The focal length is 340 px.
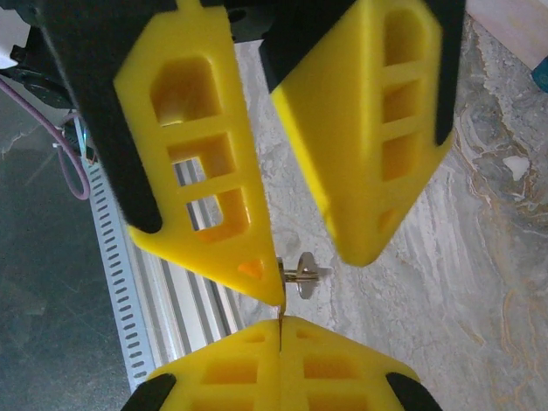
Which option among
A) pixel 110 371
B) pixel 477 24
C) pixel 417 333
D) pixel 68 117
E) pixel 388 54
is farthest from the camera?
pixel 68 117

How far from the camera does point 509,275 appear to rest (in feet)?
0.919

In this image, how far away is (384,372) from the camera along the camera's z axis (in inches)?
2.49

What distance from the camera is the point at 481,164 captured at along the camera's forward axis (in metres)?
0.301

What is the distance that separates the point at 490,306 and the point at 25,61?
1.494 ft

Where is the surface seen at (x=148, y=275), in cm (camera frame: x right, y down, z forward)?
(-14.8, 8.3, 40.1)

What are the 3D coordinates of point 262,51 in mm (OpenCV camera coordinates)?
(-4, -51, 113)

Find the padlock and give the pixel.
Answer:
[545,73]

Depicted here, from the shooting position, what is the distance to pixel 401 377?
62mm

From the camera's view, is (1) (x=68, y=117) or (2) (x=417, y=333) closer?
(2) (x=417, y=333)

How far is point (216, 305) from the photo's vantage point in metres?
0.366

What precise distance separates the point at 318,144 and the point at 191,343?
0.336 m

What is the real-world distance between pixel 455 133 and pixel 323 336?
297 millimetres

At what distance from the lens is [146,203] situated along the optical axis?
0.196 ft

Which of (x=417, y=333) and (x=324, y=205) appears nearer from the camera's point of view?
(x=324, y=205)

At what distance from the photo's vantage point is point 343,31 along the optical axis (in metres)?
0.070

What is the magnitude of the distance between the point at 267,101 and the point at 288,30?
0.989ft

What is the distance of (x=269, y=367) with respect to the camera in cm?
6.6
